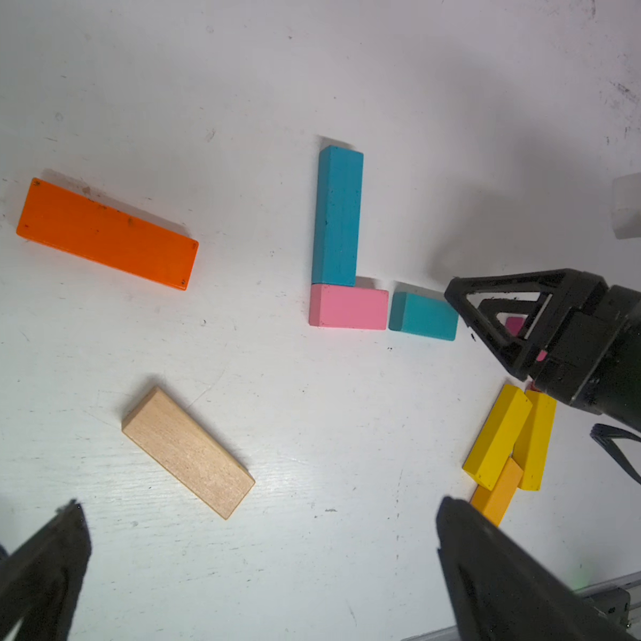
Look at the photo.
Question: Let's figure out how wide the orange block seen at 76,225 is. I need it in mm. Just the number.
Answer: 29

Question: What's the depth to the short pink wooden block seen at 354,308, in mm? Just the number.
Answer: 261

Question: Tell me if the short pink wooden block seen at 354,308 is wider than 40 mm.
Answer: no

